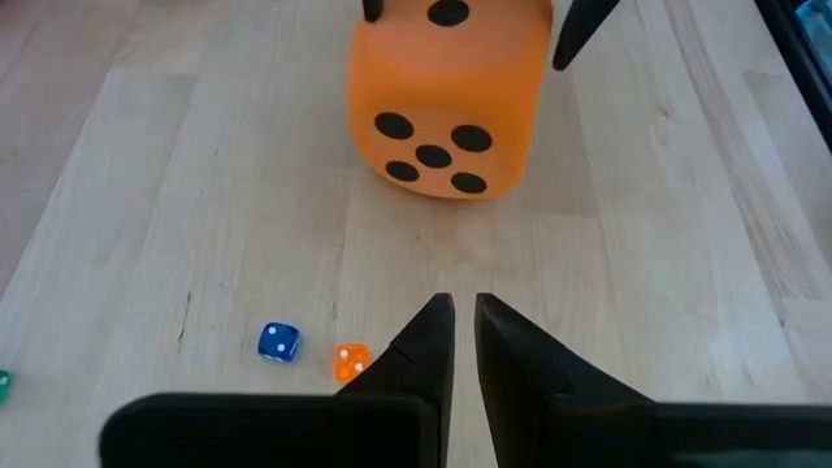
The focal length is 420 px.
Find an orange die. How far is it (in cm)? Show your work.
Pixel: (442, 96)
Opposite edges: (346, 100), (538, 100)
Size in pixels = 538 − 346 = 192 px
Real size ≈ 8.6 cm
Depth = focal length × real size / size in pixels = 420 × 8.6 / 192 = 18.8 cm
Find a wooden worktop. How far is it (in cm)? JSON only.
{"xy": [676, 260], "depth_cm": 24.5}
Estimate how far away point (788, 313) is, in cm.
24.1
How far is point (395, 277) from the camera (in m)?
0.223
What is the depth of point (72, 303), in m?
0.199
